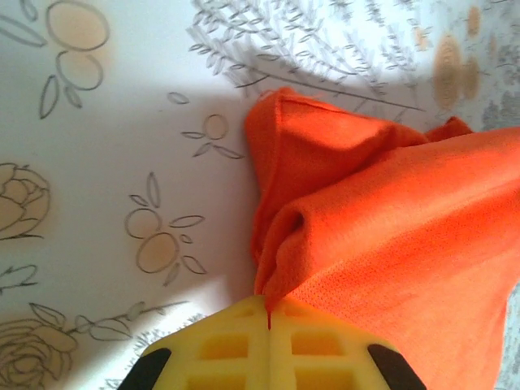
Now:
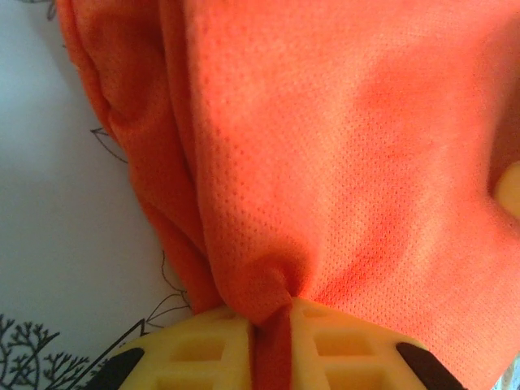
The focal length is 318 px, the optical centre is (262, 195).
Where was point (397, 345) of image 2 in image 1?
on the gripper
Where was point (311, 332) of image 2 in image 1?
moved
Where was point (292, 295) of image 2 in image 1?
on the gripper
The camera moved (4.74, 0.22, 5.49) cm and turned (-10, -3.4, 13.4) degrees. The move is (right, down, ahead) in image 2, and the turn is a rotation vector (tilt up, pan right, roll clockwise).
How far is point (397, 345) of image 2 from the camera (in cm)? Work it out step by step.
Same point in image 1: it moves with the camera, so can't triangulate
Depth: about 6.3 cm
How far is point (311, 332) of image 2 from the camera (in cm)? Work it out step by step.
Same point in image 1: it moved, so can't triangulate
Depth: about 6.9 cm
